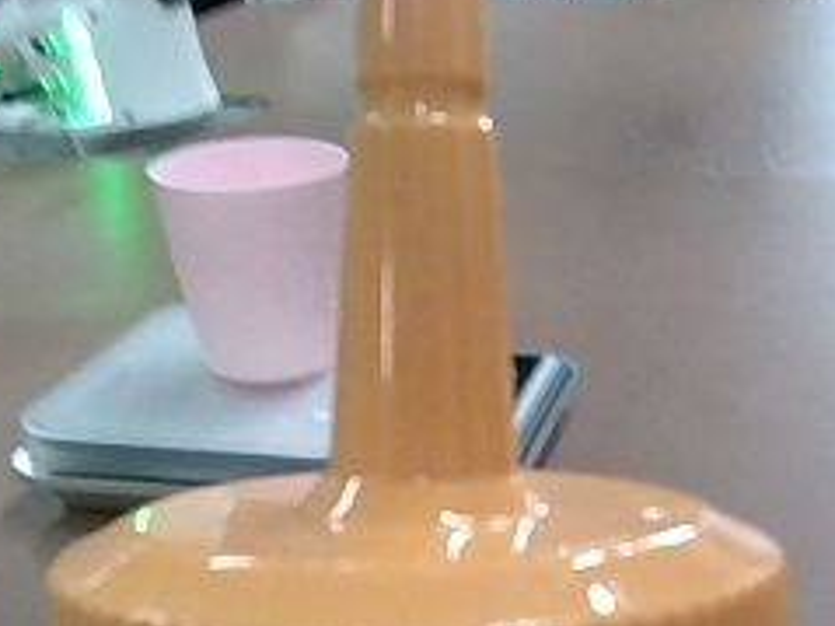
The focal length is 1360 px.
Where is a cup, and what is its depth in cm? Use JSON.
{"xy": [249, 208], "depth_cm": 49.4}
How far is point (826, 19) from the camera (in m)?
1.47
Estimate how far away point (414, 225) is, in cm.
9.5
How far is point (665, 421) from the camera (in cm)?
59.1
